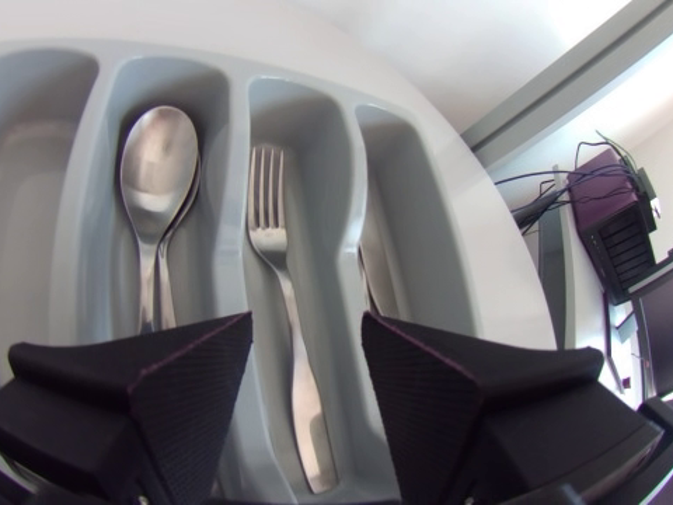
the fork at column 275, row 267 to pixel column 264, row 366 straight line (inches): 2.0
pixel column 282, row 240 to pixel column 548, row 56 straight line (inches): 28.8
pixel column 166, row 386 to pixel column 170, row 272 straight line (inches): 3.8
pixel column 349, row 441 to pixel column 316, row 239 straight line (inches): 4.4
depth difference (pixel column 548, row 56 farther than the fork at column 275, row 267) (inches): 12.8
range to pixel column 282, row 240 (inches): 6.8
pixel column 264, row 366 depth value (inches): 5.6
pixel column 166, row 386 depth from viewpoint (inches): 2.1
